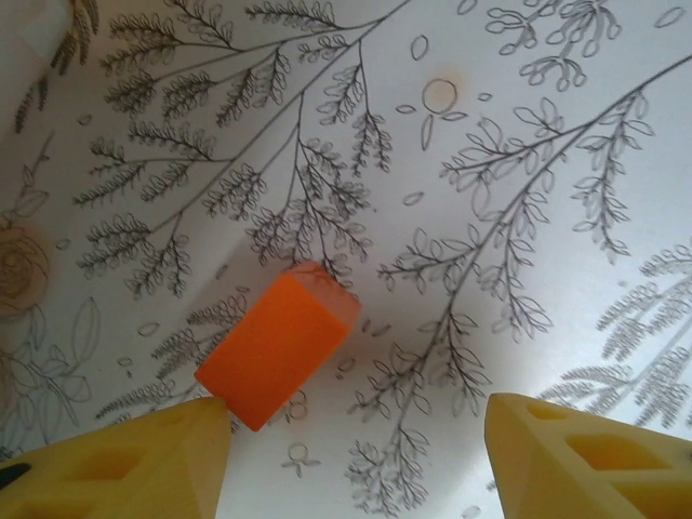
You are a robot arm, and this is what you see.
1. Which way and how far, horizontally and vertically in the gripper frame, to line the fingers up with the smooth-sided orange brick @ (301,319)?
0.5 in to the left, 0.8 in up
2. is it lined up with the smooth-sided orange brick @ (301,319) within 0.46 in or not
no
